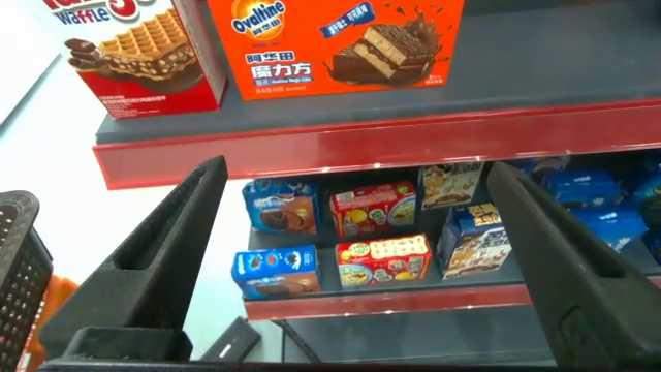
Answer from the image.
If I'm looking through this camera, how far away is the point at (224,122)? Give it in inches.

Roughly 10 in

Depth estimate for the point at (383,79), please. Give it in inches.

Roughly 10 in

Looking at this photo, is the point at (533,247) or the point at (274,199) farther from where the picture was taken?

The point at (274,199)

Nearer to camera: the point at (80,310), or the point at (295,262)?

The point at (80,310)

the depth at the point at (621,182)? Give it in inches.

Roughly 23 in

